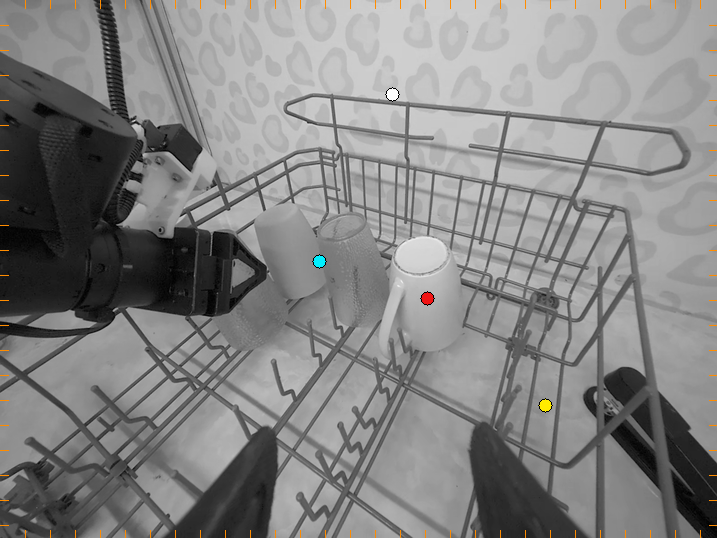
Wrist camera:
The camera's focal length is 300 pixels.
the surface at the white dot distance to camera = 50 cm
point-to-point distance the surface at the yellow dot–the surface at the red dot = 19 cm
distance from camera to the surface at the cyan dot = 42 cm
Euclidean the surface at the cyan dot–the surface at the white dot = 29 cm
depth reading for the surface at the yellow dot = 34 cm
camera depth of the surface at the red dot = 30 cm
